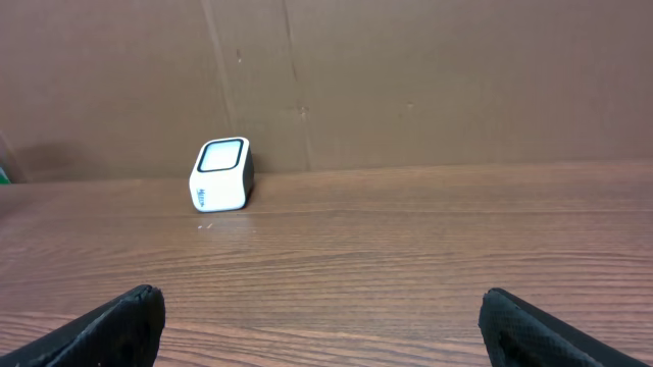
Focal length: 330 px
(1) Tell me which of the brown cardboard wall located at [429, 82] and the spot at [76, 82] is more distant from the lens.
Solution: the spot at [76, 82]
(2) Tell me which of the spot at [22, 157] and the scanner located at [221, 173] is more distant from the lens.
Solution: the spot at [22, 157]
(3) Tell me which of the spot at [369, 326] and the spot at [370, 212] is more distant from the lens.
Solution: the spot at [370, 212]
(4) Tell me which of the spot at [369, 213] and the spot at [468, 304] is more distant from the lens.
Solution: the spot at [369, 213]
